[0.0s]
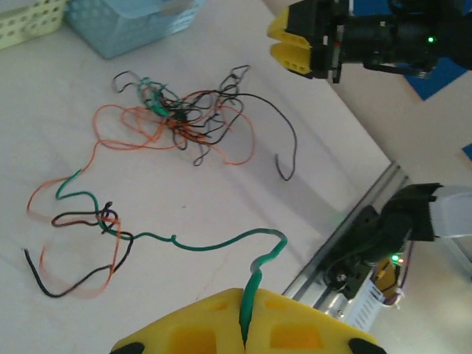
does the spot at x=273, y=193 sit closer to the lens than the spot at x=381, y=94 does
Yes.
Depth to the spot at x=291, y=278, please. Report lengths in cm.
43.5 cm.
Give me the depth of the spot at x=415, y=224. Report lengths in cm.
42.3 cm.
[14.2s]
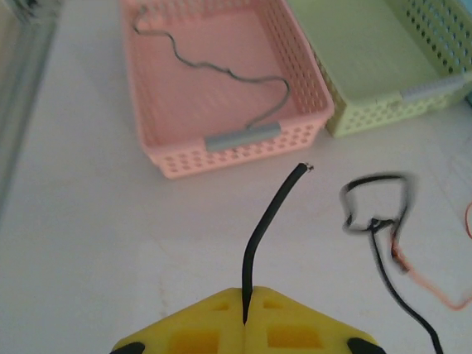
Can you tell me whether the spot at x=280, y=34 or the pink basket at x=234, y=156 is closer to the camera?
The pink basket at x=234, y=156.
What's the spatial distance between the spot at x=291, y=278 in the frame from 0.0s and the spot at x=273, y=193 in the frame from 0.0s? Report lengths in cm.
12.7 cm.
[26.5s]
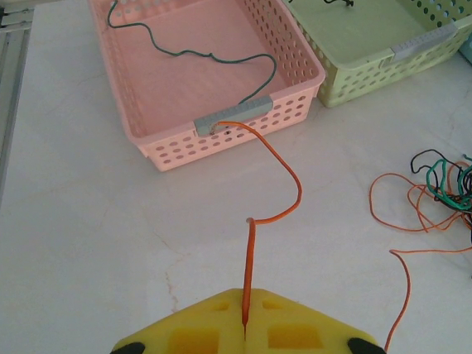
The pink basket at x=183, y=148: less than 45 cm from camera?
Yes.
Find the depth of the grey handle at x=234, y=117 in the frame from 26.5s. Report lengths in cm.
31.6 cm.
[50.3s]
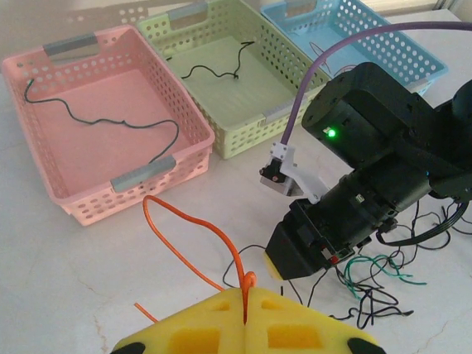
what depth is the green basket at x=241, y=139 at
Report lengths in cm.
48.4 cm.
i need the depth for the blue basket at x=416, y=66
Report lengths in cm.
59.2 cm.
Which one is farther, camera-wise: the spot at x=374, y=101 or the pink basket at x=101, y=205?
The pink basket at x=101, y=205.
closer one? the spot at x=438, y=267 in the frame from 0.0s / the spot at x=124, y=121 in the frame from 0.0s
The spot at x=124, y=121 in the frame from 0.0s.
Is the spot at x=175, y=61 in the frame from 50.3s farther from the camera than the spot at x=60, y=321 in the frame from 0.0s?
Yes.
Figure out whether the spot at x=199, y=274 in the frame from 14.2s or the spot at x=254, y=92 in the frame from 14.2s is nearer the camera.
The spot at x=199, y=274 in the frame from 14.2s.
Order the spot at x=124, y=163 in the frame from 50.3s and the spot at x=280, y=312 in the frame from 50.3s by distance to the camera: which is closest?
The spot at x=280, y=312 in the frame from 50.3s.
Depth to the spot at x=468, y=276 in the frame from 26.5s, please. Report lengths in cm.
31.3 cm.
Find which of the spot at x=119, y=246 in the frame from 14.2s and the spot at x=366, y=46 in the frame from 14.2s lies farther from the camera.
The spot at x=366, y=46 in the frame from 14.2s.
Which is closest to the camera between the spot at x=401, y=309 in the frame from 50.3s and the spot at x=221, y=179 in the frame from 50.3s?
The spot at x=401, y=309 in the frame from 50.3s.
